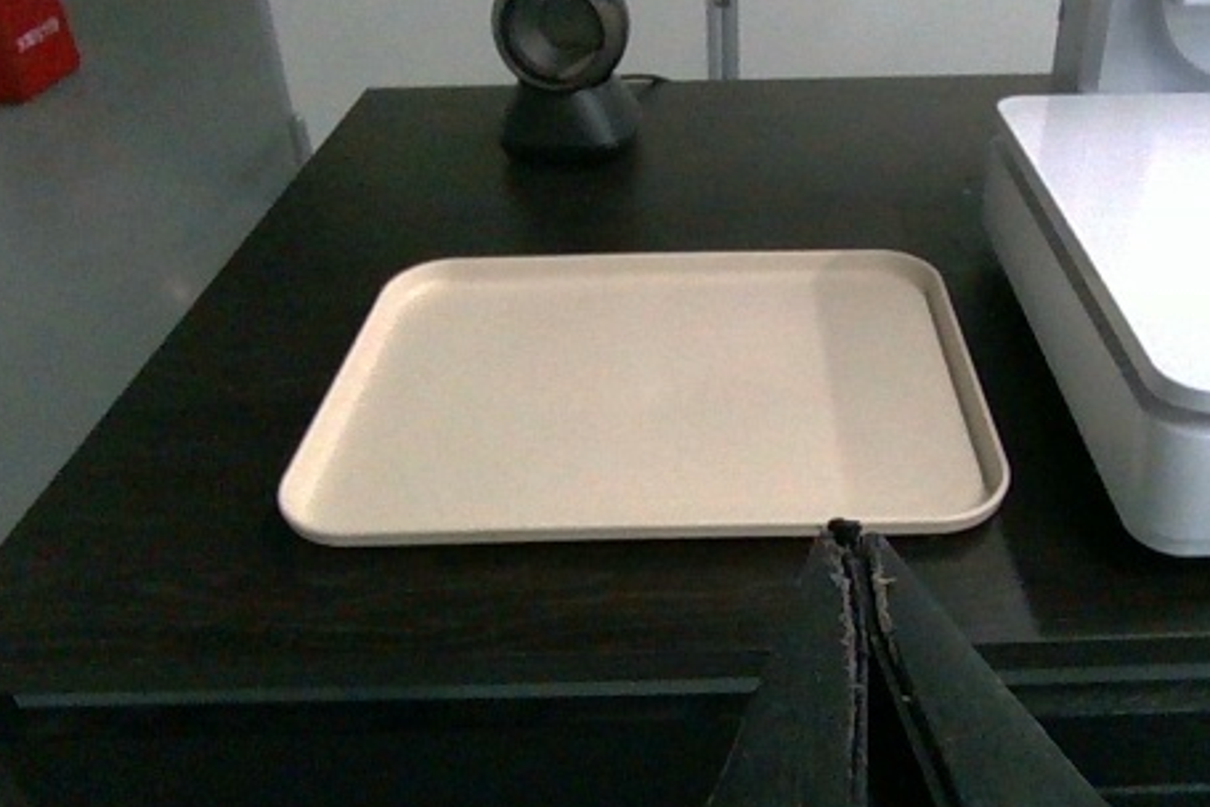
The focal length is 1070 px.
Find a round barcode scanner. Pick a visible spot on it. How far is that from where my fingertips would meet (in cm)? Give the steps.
Where the fingertips would meet: at (848, 558), depth ≈ 10.0 cm
Round barcode scanner: at (558, 11), depth ≈ 69.9 cm
Forward = object depth - fingertip depth = 69.9 - 10.0 = 59.9 cm
Right of the fingertips ≈ -13.7 cm
Down from the fingertips ≈ -22.2 cm
Distance = sqrt(forward^2 + right^2 + down^2) = sqrt(59.9^2 + (-13.7)^2 + (-22.2)^2) = 65.3 cm
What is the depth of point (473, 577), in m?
0.41
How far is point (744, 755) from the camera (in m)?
0.07
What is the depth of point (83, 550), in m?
0.42
